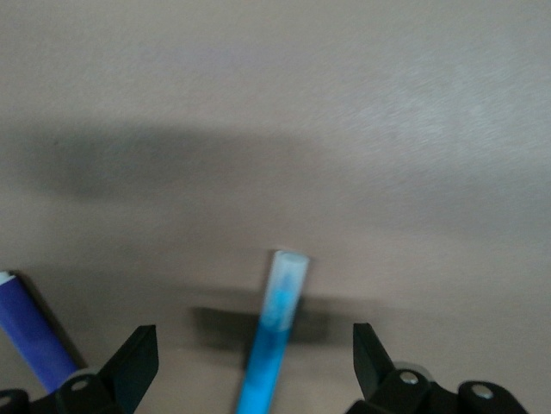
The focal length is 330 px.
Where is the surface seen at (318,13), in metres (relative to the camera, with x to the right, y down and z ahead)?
(0.017, -0.080, 0.136)

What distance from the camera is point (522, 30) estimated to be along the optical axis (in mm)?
134

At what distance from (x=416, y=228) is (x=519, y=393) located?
10.4cm

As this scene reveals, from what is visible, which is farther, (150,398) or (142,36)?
(150,398)

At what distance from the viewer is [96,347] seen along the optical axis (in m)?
0.172

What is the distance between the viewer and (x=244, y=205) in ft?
0.503

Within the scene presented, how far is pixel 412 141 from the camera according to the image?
5.69 inches

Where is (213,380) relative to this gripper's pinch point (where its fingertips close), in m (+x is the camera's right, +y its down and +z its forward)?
(-0.023, 0.031, 0.010)

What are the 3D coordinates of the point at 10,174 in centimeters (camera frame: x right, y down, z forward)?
(-12.5, -1.6, 15.4)

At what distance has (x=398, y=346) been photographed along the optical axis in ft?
0.541

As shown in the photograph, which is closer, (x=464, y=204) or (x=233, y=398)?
(x=464, y=204)

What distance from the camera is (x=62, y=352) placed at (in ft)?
0.562

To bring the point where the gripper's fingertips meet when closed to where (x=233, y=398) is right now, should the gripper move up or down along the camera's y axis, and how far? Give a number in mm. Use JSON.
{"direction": "down", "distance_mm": 41}

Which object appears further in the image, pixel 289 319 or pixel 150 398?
pixel 150 398

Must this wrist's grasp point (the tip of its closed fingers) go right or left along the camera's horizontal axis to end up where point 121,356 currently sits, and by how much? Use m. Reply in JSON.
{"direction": "left", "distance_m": 0.046}

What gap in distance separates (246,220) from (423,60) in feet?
0.334

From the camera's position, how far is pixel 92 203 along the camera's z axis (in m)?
0.156

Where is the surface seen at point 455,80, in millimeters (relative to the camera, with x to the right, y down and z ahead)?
(75, -54, 139)

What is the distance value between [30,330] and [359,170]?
0.580 ft

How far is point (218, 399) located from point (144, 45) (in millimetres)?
176

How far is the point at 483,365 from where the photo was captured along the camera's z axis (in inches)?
6.50

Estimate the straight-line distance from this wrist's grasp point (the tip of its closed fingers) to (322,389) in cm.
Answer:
4.9

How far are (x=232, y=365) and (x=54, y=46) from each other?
0.170 m

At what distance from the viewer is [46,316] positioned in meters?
0.169

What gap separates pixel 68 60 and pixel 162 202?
72 mm
